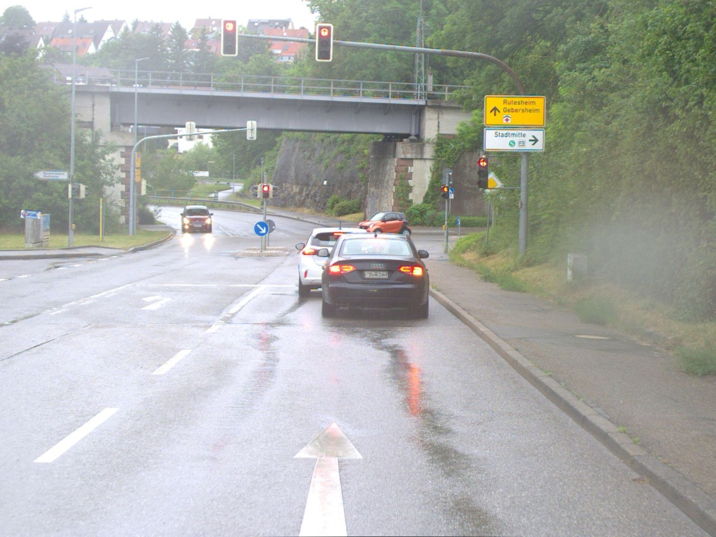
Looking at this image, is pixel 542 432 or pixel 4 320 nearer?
pixel 542 432

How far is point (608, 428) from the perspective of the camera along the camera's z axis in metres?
11.5

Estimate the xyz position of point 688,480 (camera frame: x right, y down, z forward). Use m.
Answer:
(1.96, 1.25, 9.07)

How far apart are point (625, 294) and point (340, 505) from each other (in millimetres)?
19642

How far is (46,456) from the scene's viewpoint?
34.3 ft

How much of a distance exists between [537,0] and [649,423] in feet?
137

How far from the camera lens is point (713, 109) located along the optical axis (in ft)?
72.2

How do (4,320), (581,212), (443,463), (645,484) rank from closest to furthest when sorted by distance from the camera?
(645,484) < (443,463) < (4,320) < (581,212)

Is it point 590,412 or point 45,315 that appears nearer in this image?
point 590,412

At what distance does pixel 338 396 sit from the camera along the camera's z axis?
560 inches

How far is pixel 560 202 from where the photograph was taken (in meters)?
39.1

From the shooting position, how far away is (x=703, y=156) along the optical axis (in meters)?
22.4

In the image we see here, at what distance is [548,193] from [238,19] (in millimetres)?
10311

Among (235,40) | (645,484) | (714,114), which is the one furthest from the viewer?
(235,40)

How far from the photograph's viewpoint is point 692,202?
23.1 m

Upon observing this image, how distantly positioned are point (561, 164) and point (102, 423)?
32054 mm

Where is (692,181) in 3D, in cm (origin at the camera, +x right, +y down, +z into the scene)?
(513, -132, 2343)

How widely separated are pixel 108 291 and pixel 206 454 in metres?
22.5

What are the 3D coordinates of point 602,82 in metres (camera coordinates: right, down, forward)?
(5.19, -3.92, 32.42)

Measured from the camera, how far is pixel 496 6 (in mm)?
52141

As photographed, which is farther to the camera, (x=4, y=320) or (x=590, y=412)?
(x=4, y=320)

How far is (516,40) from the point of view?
56.1 metres

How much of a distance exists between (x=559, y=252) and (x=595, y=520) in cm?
3139
